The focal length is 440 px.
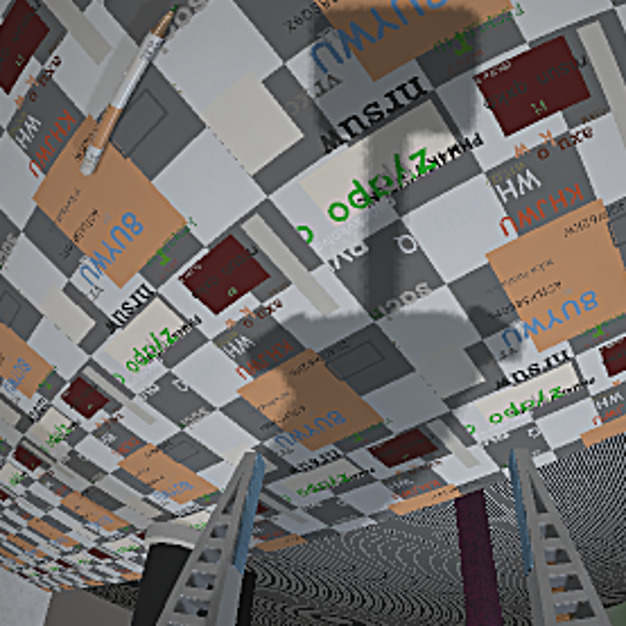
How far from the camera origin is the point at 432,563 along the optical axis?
6.664 feet

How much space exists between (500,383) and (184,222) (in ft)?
0.618

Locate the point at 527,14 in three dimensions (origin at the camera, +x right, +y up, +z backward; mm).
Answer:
(70, 114, -125)

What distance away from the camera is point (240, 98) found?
0.163 meters

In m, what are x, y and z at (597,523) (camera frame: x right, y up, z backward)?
(1.376, -1.030, -1.678)

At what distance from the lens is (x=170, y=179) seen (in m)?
0.188

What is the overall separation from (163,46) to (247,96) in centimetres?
4.3

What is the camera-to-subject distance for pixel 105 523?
0.424 metres

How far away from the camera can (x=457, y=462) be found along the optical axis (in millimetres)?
282

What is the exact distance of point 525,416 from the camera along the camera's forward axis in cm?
24.7

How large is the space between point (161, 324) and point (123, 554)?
0.419 metres

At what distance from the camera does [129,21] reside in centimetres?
14.6

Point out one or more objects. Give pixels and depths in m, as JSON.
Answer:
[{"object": "pen", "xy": [125, 91], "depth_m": 0.159}]

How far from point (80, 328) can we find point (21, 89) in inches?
5.55

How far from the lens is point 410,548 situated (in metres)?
1.918
